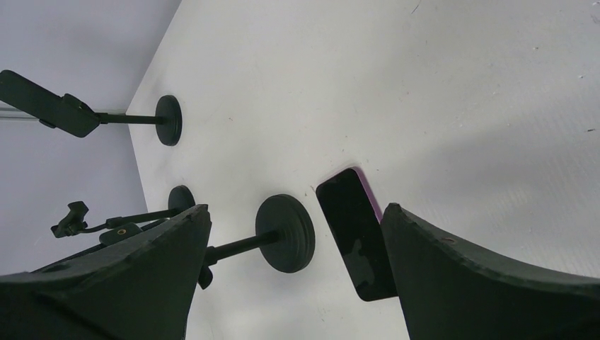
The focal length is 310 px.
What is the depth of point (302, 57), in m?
0.394
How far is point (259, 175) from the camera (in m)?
0.479
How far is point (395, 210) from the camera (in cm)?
13.7
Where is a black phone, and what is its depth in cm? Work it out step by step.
Position in the image: (347, 205)
Edge pixels: (336, 175), (387, 298)
Size in pixels = sqrt((387 - 336)**2 + (298 - 175)**2) = 133 px
Actual size ~ 14.5 cm
Depth = focal length * actual size / size in pixels = 310 * 14.5 / 133 = 33.8 cm
